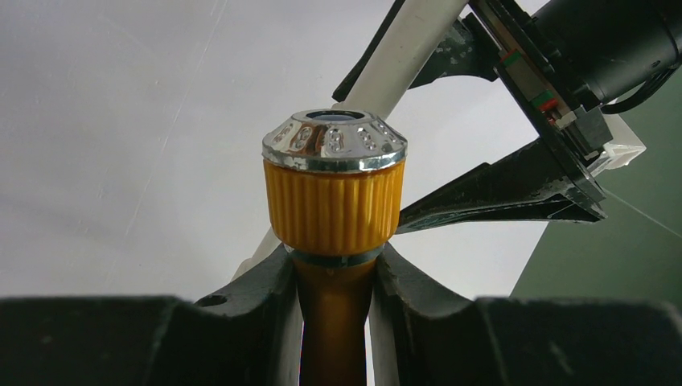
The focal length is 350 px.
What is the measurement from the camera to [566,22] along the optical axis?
14.7cm

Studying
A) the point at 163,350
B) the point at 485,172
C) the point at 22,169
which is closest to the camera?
the point at 163,350

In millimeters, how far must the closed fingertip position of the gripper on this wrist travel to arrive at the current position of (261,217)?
413

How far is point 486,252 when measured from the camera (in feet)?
2.21

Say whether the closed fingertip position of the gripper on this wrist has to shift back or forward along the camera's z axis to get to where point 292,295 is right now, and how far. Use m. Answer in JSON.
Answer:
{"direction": "back", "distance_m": 0.056}

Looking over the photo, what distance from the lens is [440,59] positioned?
0.21m

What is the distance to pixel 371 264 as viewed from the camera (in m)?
0.10

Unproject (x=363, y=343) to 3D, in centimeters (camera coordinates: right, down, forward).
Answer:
(0.8, 4.8, 11.1)

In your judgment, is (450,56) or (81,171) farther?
(81,171)

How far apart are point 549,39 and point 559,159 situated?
6.3cm

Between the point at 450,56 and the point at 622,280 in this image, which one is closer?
the point at 450,56

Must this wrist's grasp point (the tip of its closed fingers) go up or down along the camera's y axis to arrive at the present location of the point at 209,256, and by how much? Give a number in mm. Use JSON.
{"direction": "down", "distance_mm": 78}

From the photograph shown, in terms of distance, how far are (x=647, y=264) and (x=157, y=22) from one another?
6.545 feet

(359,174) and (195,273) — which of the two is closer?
(359,174)

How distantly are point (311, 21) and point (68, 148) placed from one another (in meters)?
0.37

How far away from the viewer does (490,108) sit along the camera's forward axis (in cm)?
60.6

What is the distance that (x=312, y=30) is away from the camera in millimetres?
504

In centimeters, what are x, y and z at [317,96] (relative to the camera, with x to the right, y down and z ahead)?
(-3.3, -14.8, 52.7)

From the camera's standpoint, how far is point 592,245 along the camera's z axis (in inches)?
56.46

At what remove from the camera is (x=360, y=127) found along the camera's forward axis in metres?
0.09

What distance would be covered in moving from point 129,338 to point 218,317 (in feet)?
0.04

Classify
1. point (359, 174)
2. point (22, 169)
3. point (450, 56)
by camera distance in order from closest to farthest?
point (359, 174), point (450, 56), point (22, 169)

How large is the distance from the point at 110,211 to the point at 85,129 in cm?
11.5

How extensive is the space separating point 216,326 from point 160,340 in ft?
0.04

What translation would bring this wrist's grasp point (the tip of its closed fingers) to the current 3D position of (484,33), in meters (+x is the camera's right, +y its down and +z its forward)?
(0.088, -0.113, 0.056)

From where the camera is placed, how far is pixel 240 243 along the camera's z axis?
0.54 meters

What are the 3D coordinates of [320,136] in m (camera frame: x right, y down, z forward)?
(-0.005, -0.014, 0.086)
